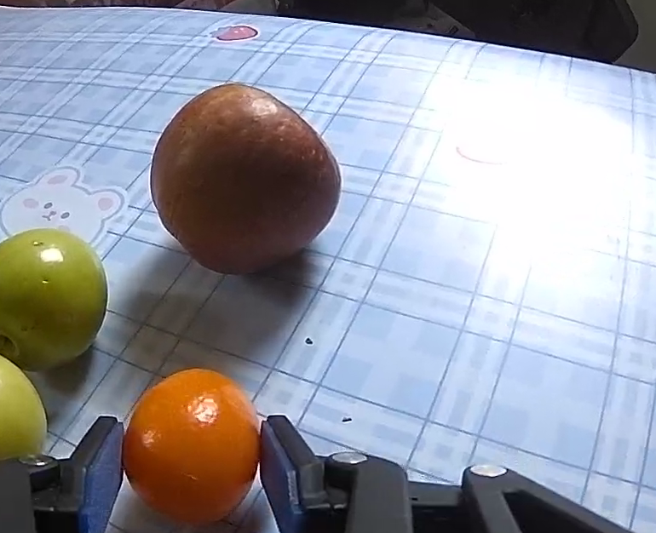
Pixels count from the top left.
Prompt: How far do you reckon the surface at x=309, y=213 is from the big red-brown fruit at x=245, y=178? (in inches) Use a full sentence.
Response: The estimated distance from the big red-brown fruit at x=245, y=178 to the surface at x=309, y=213 is 1.0 inches.

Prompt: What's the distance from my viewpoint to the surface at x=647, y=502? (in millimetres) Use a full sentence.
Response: From where the picture was taken, the surface at x=647, y=502 is about 163 millimetres away.

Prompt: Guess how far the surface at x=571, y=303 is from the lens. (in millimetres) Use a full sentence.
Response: The estimated depth of the surface at x=571, y=303 from the camera is 219 millimetres.

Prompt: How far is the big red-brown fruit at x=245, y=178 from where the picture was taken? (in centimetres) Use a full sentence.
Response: The estimated depth of the big red-brown fruit at x=245, y=178 from the camera is 21.4 centimetres.

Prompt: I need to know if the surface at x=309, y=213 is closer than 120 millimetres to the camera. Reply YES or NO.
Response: NO

